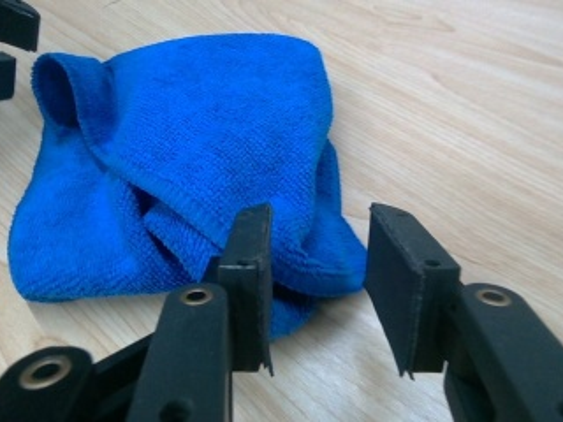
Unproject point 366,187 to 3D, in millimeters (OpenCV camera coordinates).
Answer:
(39, -11, 173)

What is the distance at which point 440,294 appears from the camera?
72 mm

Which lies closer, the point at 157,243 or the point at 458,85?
the point at 157,243

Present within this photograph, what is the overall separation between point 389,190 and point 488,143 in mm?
57

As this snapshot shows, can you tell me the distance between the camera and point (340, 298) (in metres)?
0.140

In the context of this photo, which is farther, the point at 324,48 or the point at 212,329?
the point at 324,48

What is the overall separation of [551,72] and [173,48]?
20.4 cm

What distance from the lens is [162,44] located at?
199mm

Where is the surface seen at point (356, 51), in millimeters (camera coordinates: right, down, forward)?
(47, -100, 239)

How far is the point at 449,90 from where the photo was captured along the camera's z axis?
8.16 inches

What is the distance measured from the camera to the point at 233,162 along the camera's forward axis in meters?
0.143

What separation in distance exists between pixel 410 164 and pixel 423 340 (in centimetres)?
11.8

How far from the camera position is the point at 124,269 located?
0.136m

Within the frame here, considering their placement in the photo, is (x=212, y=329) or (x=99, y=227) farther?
(x=99, y=227)

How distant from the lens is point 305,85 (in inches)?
6.68

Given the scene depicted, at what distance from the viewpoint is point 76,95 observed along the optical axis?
0.173 m

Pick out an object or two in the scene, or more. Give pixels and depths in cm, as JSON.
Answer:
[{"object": "cloth", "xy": [197, 139], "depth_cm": 15.0}]
